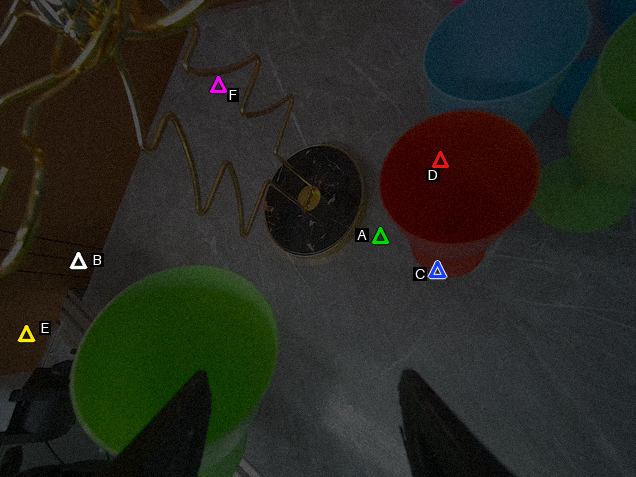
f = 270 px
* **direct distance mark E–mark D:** 87.9 cm
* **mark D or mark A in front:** Mark D
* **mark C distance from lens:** 30.8 cm
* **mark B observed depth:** 62.2 cm
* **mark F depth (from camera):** 55.1 cm
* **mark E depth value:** 57.7 cm
